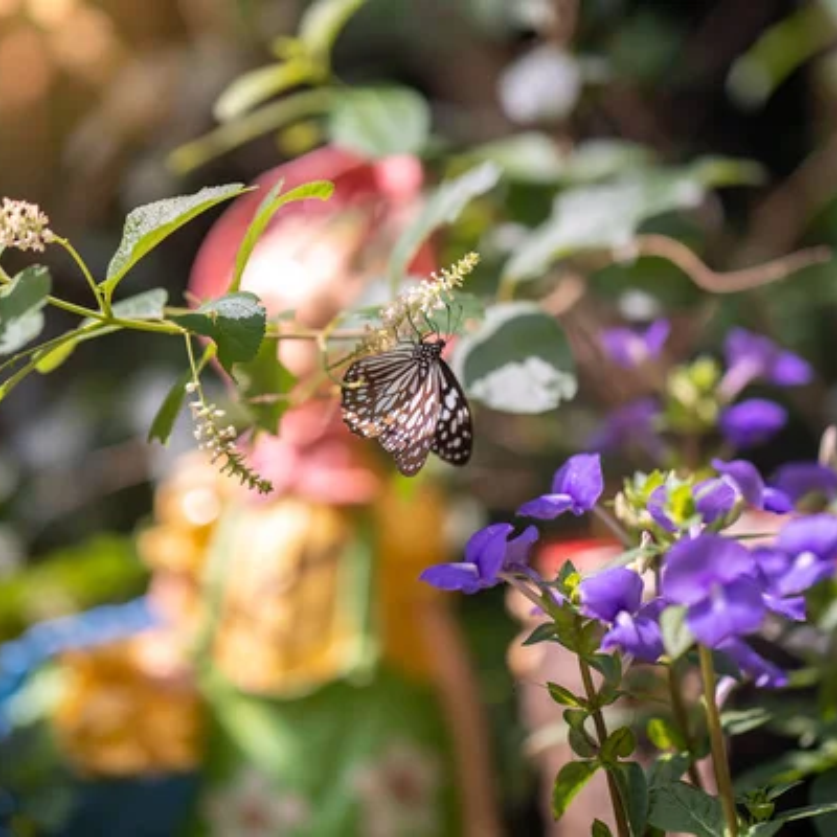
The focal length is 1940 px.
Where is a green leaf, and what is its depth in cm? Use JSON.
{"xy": [607, 214], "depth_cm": 99.4}
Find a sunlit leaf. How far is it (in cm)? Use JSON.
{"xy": [162, 224], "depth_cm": 64.1}
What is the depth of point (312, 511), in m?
1.24
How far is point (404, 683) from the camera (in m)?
1.23
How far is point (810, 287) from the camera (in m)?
1.28
